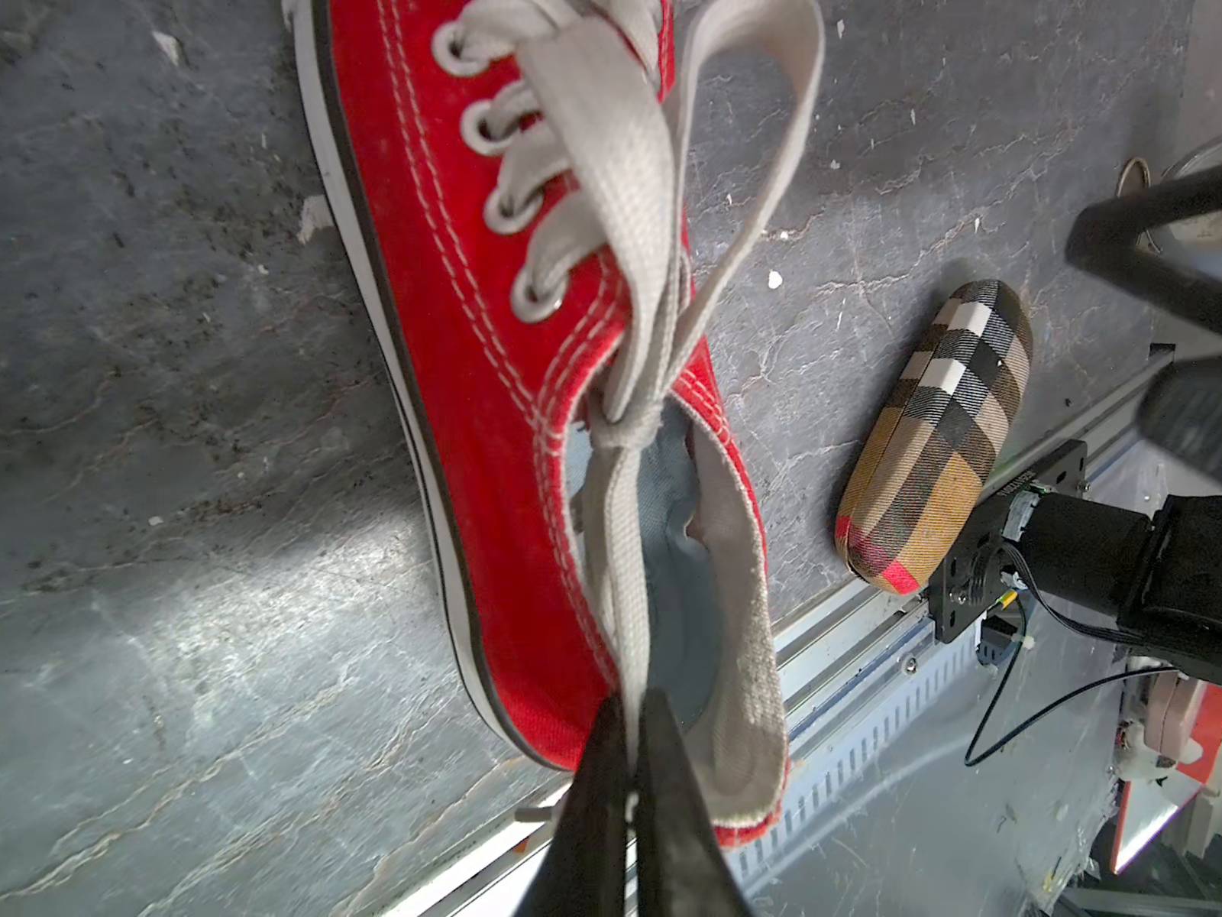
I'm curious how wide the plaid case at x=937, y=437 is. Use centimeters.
6.0 cm
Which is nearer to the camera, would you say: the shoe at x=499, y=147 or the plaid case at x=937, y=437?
the shoe
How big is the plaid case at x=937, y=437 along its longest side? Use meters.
0.154 m
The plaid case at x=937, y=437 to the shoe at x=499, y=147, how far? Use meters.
0.229 m
